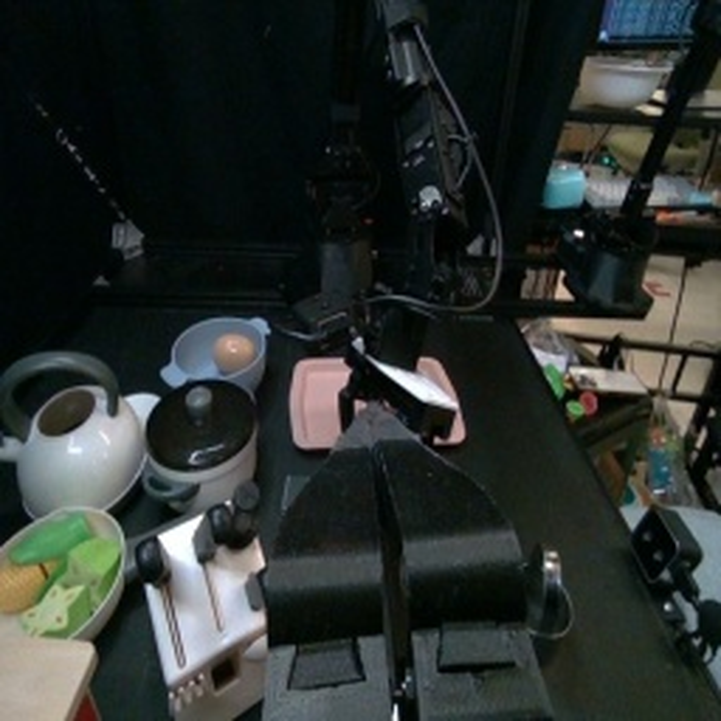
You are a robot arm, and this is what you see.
What's the depth of point <325, 57> in this frame?
=> roughly 86.4 centimeters
